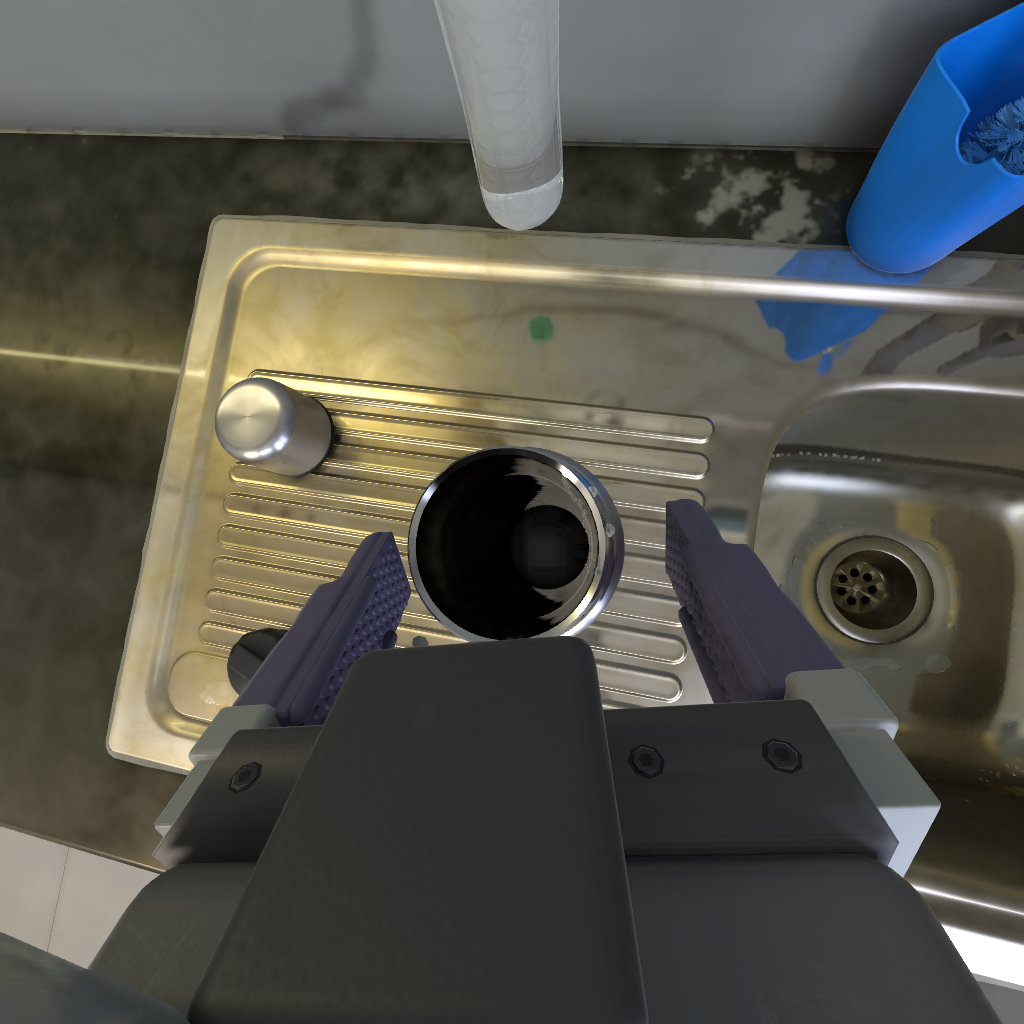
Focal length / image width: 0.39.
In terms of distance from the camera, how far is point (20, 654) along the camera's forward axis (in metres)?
0.375

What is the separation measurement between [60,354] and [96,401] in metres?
0.061

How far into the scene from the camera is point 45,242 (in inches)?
16.01

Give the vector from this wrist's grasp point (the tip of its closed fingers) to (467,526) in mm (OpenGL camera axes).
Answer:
(-26, 7, -34)

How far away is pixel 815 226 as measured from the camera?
0.316m

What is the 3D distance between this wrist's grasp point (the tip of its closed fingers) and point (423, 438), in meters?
0.217

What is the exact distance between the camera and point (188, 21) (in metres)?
0.300

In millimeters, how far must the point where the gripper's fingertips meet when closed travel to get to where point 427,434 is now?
217

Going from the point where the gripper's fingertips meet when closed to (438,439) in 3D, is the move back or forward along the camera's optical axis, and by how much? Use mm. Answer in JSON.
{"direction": "forward", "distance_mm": 188}

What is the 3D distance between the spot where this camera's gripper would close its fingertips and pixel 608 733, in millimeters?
95

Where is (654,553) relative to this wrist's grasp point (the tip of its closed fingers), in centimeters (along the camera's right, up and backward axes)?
(9.8, -1.7, -16.1)

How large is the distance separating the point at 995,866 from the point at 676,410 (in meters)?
0.381

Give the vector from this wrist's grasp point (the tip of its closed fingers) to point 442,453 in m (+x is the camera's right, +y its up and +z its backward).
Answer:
(-0.061, 0.060, -0.189)

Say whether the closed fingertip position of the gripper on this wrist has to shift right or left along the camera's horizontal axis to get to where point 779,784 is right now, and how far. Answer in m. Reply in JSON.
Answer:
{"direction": "right", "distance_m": 0.028}

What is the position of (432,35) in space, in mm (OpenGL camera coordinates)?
(-52, 311, -285)

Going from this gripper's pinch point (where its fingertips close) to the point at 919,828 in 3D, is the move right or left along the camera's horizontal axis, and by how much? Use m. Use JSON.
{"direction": "right", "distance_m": 0.052}

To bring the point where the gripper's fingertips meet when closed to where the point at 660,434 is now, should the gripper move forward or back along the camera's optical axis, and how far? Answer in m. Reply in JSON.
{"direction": "forward", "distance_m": 0.165}

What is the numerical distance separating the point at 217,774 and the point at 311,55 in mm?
448

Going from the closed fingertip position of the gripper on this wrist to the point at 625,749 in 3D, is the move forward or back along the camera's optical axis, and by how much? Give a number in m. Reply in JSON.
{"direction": "back", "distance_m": 0.095}

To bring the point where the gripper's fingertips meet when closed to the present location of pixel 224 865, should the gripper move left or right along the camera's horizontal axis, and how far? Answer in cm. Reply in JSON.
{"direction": "left", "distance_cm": 4.5}
